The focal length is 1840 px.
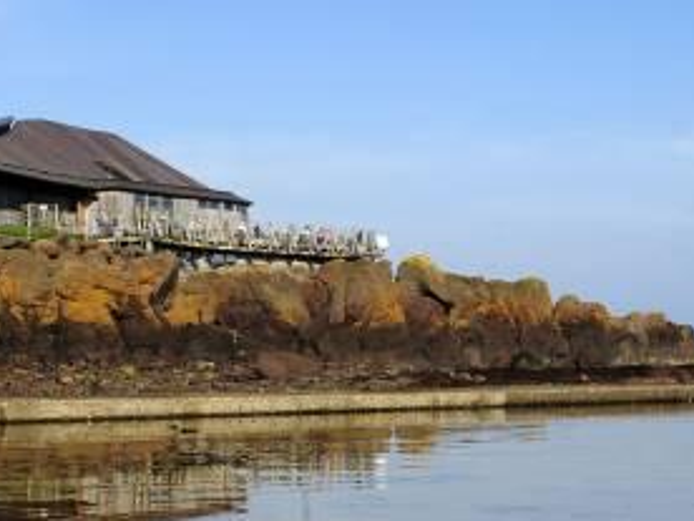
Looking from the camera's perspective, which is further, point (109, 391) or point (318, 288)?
point (318, 288)

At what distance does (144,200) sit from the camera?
6711 centimetres

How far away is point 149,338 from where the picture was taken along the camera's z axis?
164 ft

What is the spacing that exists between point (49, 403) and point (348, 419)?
24.8 feet

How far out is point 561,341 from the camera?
6449 cm

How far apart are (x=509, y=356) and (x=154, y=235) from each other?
41.0 ft

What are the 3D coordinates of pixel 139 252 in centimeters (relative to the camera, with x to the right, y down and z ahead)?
(-661, -24, 5865)

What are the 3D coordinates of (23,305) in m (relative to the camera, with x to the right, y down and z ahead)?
(-8.54, 1.20, 48.38)

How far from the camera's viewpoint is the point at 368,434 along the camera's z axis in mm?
36929

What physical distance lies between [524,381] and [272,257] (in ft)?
56.9

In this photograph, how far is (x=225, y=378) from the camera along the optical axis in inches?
1967

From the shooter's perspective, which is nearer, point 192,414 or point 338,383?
point 192,414

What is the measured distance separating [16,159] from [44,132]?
7.16 metres

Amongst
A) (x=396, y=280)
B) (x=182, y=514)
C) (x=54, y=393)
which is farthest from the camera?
(x=396, y=280)

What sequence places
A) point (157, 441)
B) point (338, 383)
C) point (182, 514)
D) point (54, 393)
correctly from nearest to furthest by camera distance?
point (182, 514) → point (157, 441) → point (54, 393) → point (338, 383)

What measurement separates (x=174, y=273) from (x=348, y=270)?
7266 mm

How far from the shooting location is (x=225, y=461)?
2947 cm

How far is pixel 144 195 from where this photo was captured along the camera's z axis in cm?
6717

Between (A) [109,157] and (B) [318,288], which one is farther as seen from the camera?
(A) [109,157]

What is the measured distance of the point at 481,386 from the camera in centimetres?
5013

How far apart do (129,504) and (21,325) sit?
25056 millimetres

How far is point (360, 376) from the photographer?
5333 cm

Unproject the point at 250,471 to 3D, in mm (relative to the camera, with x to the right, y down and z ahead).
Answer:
(-1452, 3177, 27729)
